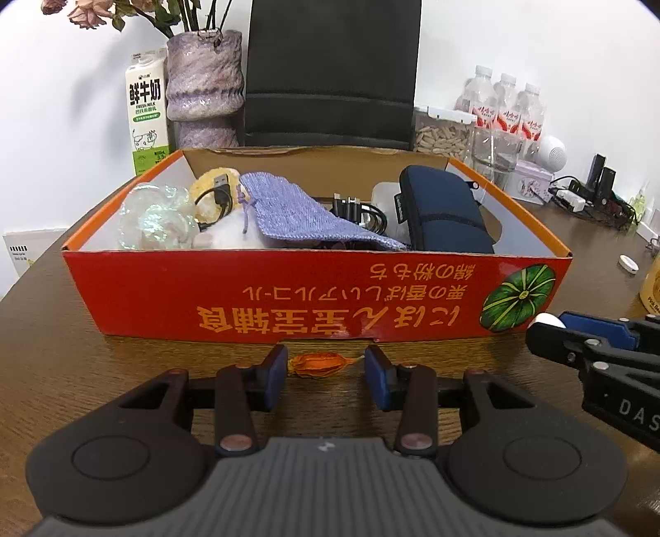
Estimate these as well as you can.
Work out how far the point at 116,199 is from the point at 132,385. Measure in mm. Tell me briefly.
distance from the point at 116,199 to the point at 132,385 is roughly 140 millimeters
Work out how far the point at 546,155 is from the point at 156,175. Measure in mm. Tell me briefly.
distance from the point at 546,155 to the point at 156,175 is roughly 689 millimeters
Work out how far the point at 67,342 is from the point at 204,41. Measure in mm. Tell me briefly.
distance from the point at 67,342 to the point at 204,41 is roughly 436 millimeters
